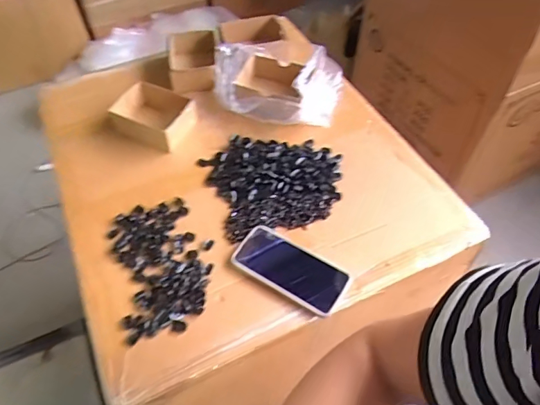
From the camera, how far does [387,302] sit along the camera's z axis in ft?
2.097

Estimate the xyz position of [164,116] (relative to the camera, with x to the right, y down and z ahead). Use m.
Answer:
(-0.211, -0.171, 0.855)

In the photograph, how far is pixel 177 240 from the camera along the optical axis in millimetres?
669

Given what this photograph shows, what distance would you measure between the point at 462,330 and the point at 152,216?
508 millimetres

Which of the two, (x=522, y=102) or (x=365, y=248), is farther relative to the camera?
(x=522, y=102)

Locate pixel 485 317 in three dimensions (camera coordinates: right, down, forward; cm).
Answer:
(13.8, 7.3, 28.2)

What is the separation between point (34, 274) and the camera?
160.3 centimetres

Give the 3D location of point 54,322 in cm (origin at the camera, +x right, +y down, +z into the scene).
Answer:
(-81.9, 45.7, 160.3)

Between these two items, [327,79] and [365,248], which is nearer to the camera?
[365,248]

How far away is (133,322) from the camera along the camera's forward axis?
0.588 meters

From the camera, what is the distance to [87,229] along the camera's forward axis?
672mm

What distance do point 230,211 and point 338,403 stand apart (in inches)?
16.43

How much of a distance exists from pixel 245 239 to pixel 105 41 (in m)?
1.858

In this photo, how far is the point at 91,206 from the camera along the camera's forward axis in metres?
0.696

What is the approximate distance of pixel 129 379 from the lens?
53.4cm

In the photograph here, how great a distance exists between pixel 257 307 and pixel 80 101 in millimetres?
636

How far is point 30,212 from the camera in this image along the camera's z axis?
1.799m

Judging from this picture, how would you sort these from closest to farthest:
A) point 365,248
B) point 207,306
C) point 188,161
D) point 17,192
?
point 207,306 → point 365,248 → point 188,161 → point 17,192

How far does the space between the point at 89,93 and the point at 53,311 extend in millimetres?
1035

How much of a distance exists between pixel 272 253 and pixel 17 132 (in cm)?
187.0

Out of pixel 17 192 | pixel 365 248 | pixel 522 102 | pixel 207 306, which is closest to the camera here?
pixel 207 306

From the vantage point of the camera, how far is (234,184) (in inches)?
28.62
